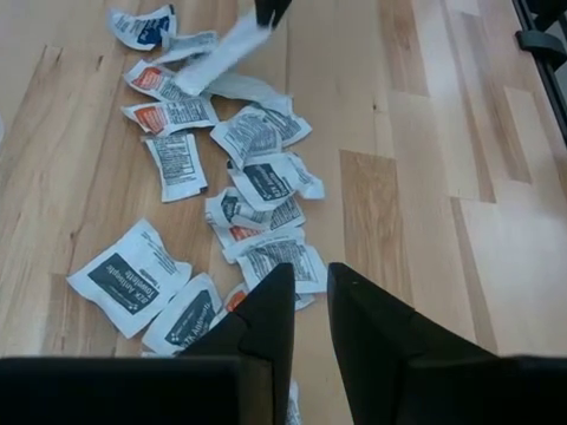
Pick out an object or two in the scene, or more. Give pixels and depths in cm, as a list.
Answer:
- wrapper (222,53): 27.2 cm

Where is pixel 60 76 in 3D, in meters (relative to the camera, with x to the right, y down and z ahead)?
(-0.153, -0.093, 0.258)

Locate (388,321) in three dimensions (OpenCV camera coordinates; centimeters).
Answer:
(1.9, 2.0, 7.0)

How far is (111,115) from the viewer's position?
25.5cm

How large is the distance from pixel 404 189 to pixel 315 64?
130mm

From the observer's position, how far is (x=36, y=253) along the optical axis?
0.677 ft

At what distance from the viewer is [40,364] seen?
3.4cm

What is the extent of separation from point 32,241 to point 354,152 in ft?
0.725

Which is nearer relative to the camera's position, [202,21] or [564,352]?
[564,352]

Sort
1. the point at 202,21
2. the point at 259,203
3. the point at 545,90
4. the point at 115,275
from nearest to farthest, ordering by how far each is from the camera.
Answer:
the point at 115,275 → the point at 259,203 → the point at 202,21 → the point at 545,90

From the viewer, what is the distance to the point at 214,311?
0.693ft

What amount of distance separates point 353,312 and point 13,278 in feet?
0.648

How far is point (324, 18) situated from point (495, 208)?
22.5 cm

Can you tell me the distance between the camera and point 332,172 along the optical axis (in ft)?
0.922

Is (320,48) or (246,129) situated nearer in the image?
(246,129)

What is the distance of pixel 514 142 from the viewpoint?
34.7cm

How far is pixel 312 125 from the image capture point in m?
0.295

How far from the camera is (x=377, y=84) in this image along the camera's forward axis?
334 mm
